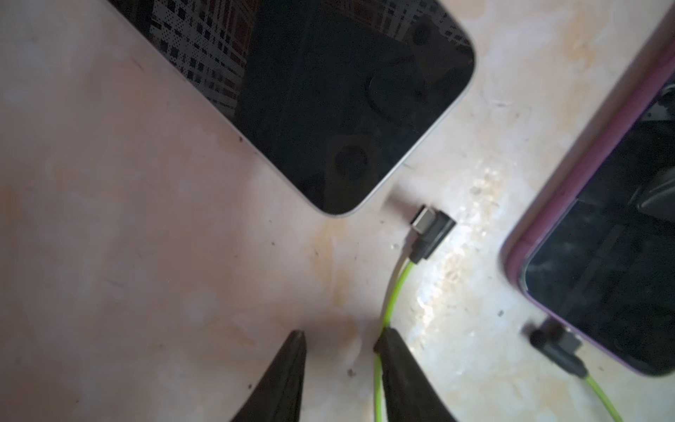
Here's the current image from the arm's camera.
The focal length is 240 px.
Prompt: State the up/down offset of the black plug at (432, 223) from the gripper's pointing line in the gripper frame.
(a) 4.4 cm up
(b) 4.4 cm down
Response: a

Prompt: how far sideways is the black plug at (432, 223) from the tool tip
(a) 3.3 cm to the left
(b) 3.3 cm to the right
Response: b

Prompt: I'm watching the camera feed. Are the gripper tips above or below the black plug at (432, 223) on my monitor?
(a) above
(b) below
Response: b

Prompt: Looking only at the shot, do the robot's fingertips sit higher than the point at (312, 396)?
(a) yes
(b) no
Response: a

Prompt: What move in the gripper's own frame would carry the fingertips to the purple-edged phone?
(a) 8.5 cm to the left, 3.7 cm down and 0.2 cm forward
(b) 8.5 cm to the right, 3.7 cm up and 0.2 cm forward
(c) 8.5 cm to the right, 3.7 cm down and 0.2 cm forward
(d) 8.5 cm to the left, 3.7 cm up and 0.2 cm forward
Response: b

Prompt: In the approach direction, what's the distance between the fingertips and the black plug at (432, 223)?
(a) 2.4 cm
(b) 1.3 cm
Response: b

